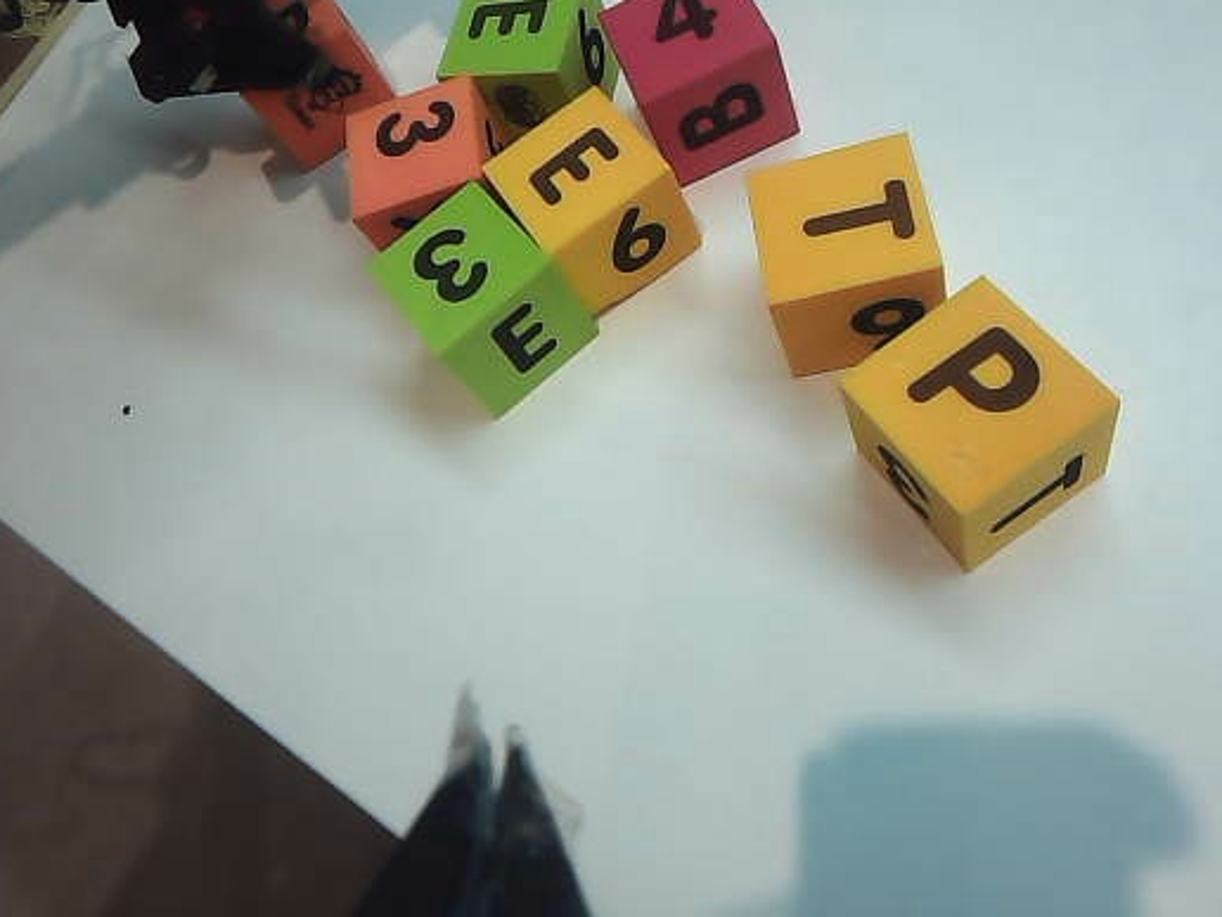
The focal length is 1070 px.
Prompt: Coming at the pink block seen at (x=692, y=41) from the side opposite the red-orange block seen at (x=304, y=117): is that the left or right in the camera image?
A. right
B. left
Response: A.

Prompt: To push the pink block seen at (x=692, y=41) toward the green block seen at (x=489, y=299), should I put my hand on the right or left side of the pink block seen at (x=692, y=41), as seen from the camera?
A. right
B. left
Response: A.

Prompt: Does the left side of the frame lie nearer to the red-orange block seen at (x=304, y=117) than the right side does?
A. yes
B. no
Response: A.

